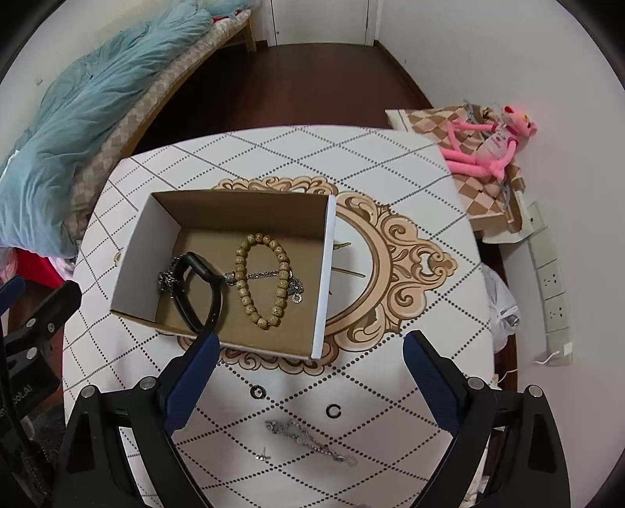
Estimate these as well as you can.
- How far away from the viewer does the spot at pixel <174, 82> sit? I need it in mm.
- 537 millimetres.
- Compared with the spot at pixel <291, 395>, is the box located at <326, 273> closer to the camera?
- Yep.
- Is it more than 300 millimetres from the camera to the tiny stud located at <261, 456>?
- Nope.
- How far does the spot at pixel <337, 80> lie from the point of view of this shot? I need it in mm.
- 1129 millimetres.
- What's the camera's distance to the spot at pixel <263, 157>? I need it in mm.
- 288 millimetres.
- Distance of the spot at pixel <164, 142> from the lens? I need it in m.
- 0.968 metres.
